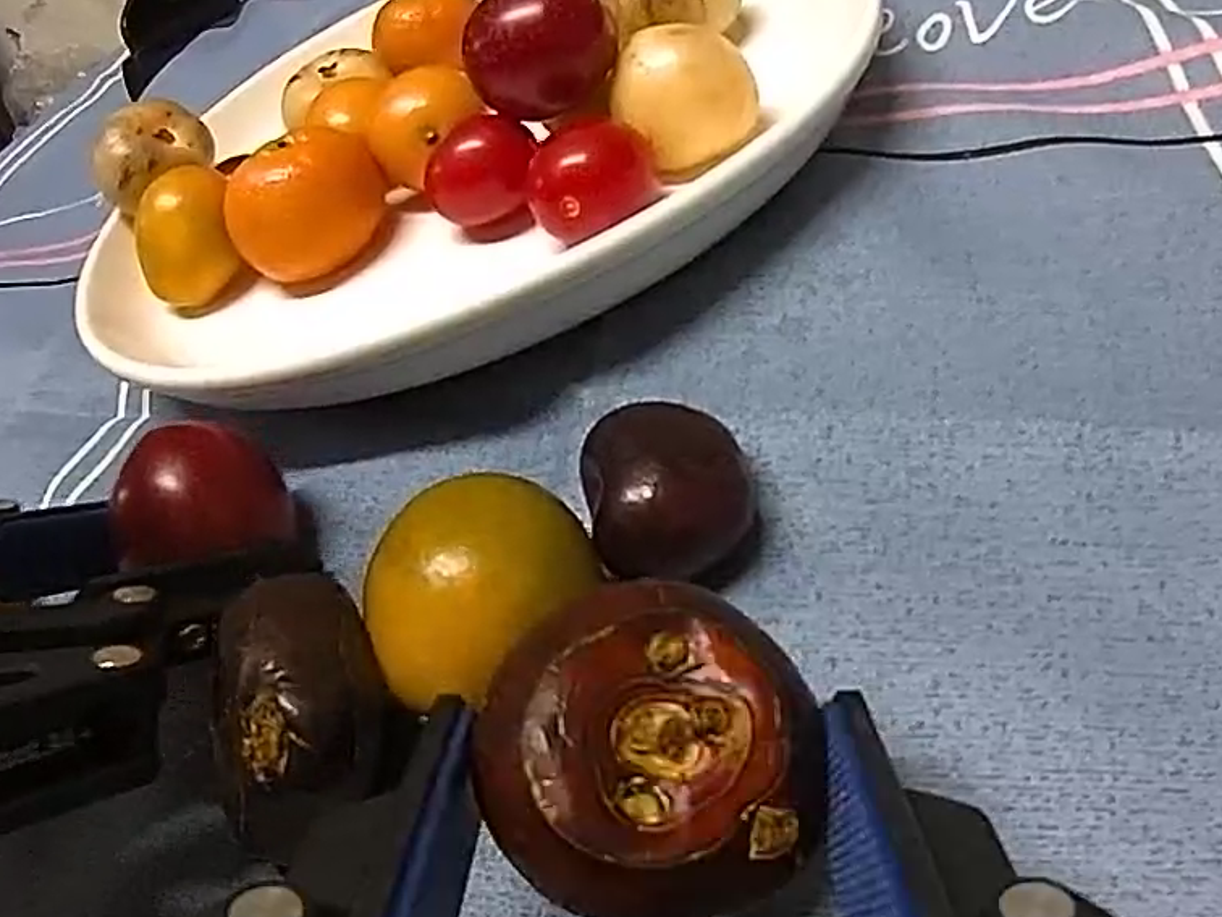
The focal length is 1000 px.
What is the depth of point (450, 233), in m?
0.266
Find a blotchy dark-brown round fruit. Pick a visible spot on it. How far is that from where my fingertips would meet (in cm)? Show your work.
Where the fingertips would meet: pixel (664, 746), depth ~ 12.9 cm
Blotchy dark-brown round fruit: pixel (647, 739), depth ~ 10.8 cm
Ahead = object depth - fingertip depth = 10.8 - 12.9 = -2.1 cm
Right of the fingertips ~ -0.2 cm
Down from the fingertips ~ -0.7 cm
Distance = sqrt(ahead**2 + right**2 + down**2) = sqrt((-2.1)**2 + (-0.2)**2 + (-0.7)**2) = 2.2 cm
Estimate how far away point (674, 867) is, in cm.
10.3
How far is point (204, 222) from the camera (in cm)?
26.1
